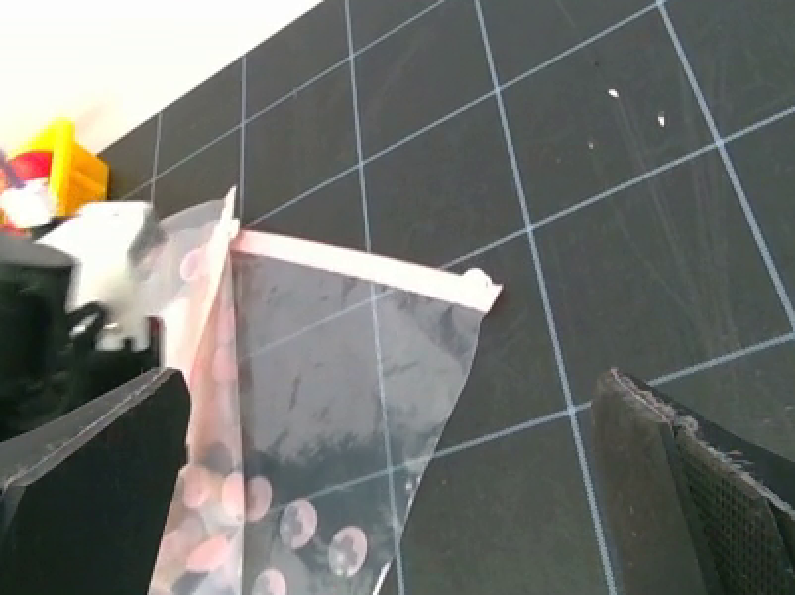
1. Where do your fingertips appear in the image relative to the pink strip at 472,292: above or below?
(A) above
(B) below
B
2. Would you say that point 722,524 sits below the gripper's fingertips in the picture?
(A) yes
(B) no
A
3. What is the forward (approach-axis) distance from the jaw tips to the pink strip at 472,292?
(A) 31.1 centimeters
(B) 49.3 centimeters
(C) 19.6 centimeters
C
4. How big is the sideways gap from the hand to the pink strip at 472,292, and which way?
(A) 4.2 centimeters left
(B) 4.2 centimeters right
B
